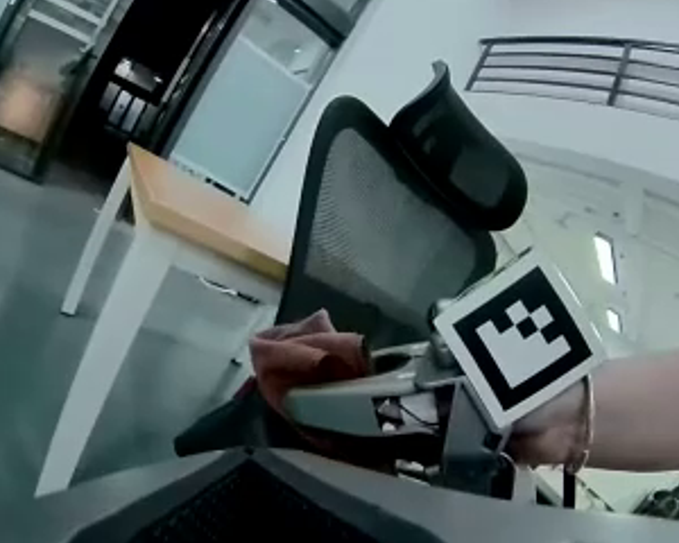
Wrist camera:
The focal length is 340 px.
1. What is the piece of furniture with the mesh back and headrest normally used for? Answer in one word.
Sitting
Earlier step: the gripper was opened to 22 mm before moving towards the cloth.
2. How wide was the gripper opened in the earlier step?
The gripper was opened to 22 mm.
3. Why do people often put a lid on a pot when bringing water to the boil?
A lid keeps the heat in, so the water boils faster.
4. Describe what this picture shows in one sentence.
A tilted indoor view shows a gripper-like device with a black and white square marker and someone's arm beside it, a reddish-brown cloth, a black mesh office chair and a wooden-topped table with white legs.
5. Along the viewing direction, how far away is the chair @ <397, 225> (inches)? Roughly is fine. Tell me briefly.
The depth is 21 inches.
